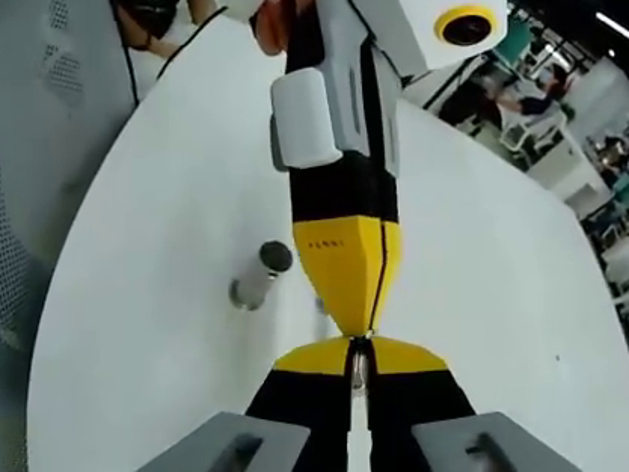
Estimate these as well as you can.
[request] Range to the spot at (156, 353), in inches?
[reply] 6.7 in.
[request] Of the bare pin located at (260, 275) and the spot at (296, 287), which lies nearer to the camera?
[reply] The bare pin located at (260, 275).
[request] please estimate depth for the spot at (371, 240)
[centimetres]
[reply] 10.5 cm.
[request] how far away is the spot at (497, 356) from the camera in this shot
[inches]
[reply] 11.9 in.
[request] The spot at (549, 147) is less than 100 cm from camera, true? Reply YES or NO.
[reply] NO.
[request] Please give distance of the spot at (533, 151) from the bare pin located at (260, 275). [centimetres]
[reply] 379.2 cm.
